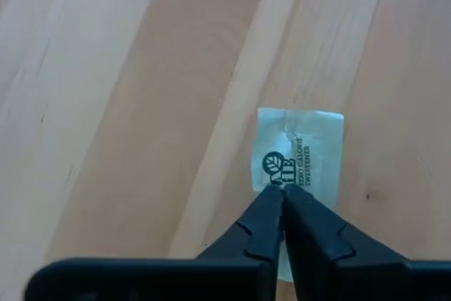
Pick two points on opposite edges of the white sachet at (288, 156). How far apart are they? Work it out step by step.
Physical size: about 3.1 cm
Edges: (252, 153), (340, 161)
Apparent size = sqrt((340 - 252)^2 + (161 - 153)^2) = 88 px
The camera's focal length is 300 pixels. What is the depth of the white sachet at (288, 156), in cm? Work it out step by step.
Depth = focal length * physical size / apparent size = 300 * 3.1 / 88 = 10.6 cm
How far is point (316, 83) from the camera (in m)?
0.11
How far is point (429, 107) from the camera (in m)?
0.10
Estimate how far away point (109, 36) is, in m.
0.12
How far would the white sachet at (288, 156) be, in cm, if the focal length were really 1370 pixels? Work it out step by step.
Depth = focal length * physical size / apparent size = 1370 * 3.1 / 88 = 48.3 cm
